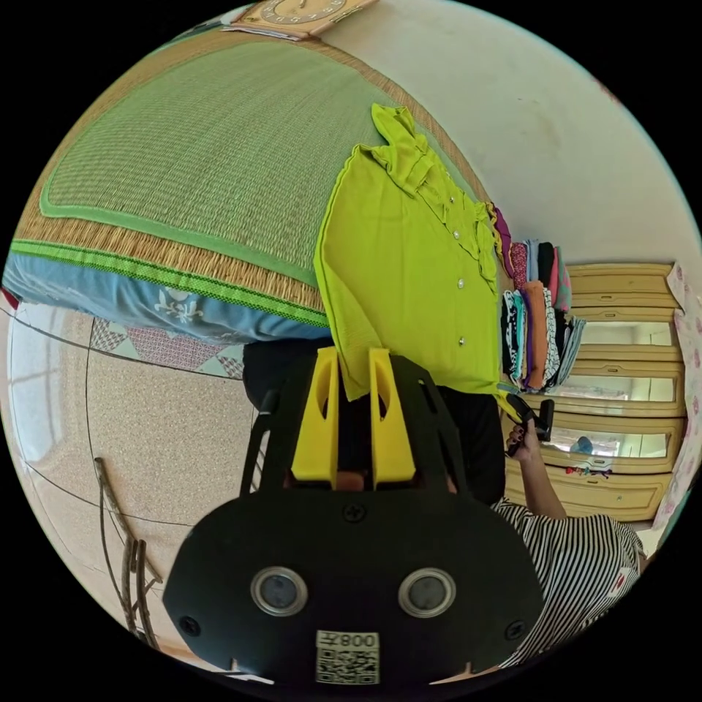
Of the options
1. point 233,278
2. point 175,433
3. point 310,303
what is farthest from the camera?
point 175,433

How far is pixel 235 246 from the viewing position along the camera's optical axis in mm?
178

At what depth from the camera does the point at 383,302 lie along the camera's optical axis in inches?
12.34

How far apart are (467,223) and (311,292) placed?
712mm

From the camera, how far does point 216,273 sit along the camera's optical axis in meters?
0.171

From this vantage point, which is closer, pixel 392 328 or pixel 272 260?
pixel 272 260

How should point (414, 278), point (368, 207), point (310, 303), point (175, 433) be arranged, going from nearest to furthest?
point (310, 303), point (368, 207), point (414, 278), point (175, 433)

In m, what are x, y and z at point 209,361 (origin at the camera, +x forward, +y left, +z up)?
(0.759, 0.619, -0.018)

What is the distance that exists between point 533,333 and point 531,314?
92 mm

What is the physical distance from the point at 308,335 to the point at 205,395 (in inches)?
28.96

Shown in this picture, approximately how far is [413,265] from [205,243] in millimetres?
346

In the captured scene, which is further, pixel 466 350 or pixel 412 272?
pixel 466 350

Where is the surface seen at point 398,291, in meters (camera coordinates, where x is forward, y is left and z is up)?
(0.337, -0.076, 0.113)

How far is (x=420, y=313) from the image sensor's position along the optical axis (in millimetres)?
378

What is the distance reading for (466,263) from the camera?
1.789 ft

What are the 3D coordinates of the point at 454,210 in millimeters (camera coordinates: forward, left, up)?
(522, -327, 478)

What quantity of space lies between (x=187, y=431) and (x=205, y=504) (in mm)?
399

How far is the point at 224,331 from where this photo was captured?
0.317 m

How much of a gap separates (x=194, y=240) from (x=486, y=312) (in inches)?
32.24

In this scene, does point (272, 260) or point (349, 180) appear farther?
point (349, 180)

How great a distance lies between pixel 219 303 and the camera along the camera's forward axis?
19.3 centimetres

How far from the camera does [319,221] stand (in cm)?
23.7

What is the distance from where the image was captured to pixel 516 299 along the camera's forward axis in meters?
0.866
